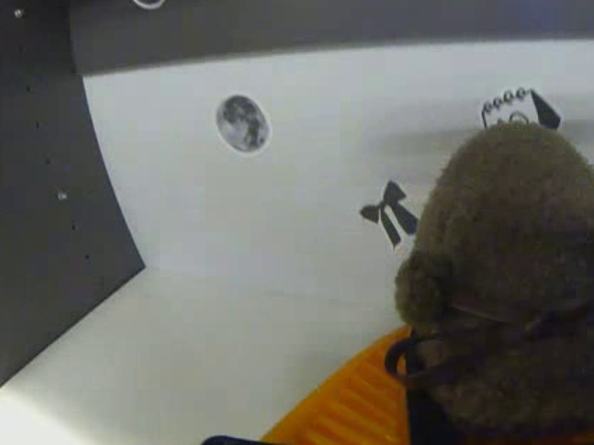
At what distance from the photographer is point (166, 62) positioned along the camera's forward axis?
0.282m

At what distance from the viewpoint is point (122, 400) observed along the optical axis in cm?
26.7

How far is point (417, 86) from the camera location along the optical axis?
0.717ft

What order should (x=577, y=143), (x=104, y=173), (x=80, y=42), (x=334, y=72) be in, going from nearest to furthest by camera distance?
(x=577, y=143), (x=334, y=72), (x=80, y=42), (x=104, y=173)

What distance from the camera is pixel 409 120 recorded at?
0.757ft

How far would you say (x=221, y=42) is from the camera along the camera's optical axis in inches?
10.08

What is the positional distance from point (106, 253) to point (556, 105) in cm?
37.0

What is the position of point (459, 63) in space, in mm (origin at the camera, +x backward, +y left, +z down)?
(-202, -80, -91)

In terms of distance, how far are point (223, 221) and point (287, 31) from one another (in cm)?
16.3

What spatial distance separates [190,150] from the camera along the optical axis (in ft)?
1.025

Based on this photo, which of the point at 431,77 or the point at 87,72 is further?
the point at 87,72

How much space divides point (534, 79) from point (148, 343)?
325mm

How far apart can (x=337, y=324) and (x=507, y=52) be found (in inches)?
8.91

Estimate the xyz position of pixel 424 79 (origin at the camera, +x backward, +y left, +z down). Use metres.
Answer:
(-0.214, -0.065, -0.084)

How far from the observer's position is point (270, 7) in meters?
0.230

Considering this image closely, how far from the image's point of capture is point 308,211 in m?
0.295

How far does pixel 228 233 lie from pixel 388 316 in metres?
0.134

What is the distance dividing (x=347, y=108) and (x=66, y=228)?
0.834ft

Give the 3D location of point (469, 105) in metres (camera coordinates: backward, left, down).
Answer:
(-0.212, -0.088, -0.068)

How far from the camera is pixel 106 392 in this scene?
27.5 cm

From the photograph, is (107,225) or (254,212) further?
(107,225)

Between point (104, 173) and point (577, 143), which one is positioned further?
point (104, 173)

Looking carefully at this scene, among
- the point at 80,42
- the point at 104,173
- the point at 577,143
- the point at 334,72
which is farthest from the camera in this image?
the point at 104,173
